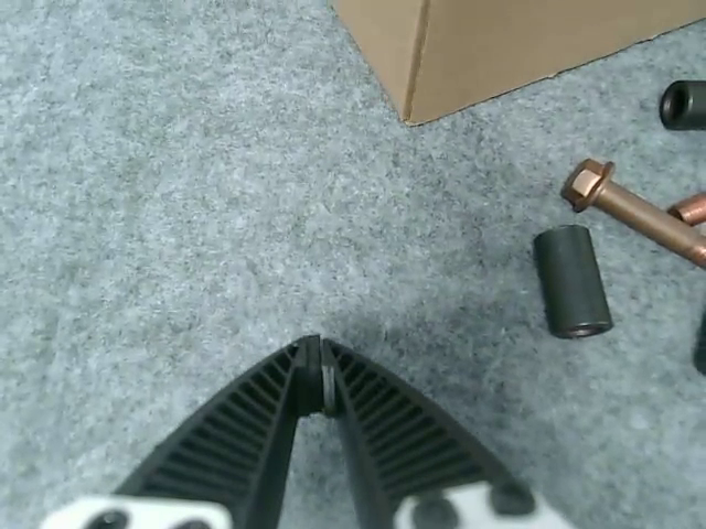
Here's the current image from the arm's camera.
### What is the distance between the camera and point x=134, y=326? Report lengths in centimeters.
16.7 centimeters

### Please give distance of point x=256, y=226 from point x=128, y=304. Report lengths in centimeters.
5.1 centimeters

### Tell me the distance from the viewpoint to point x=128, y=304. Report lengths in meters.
0.170 meters

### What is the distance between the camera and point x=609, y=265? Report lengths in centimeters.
17.7 centimeters

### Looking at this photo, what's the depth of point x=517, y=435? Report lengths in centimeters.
15.5 centimeters

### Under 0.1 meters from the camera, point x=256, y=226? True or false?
False

